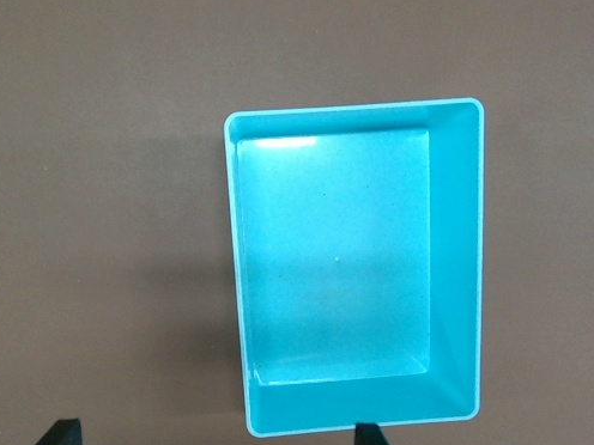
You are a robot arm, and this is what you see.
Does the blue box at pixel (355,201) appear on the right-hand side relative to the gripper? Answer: yes
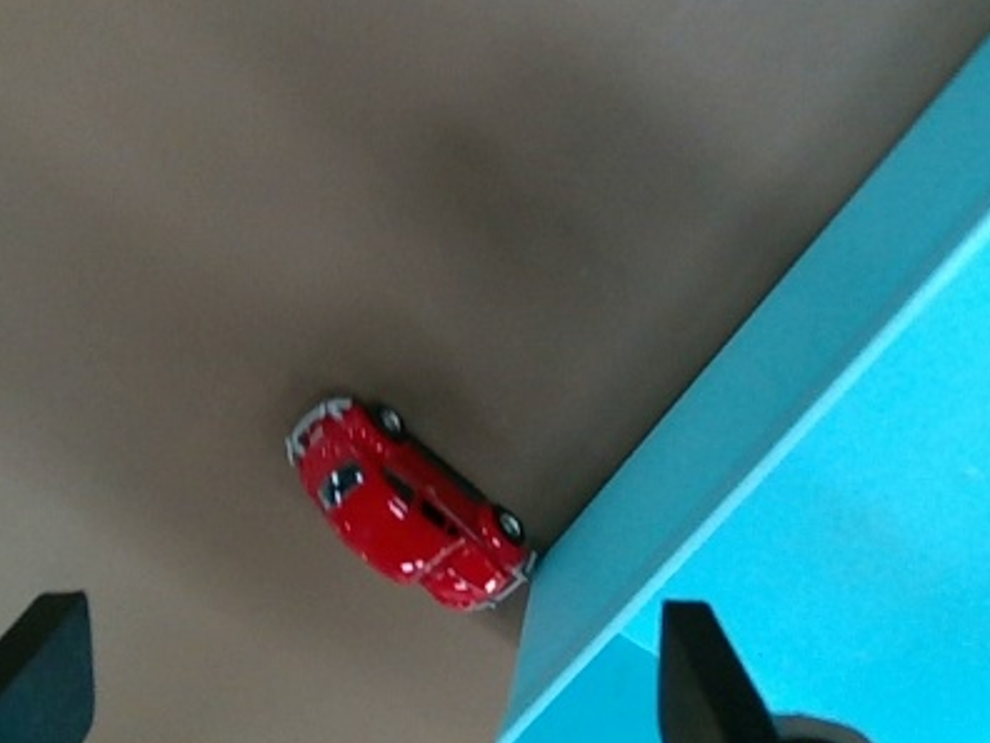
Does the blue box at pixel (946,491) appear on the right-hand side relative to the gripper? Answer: yes
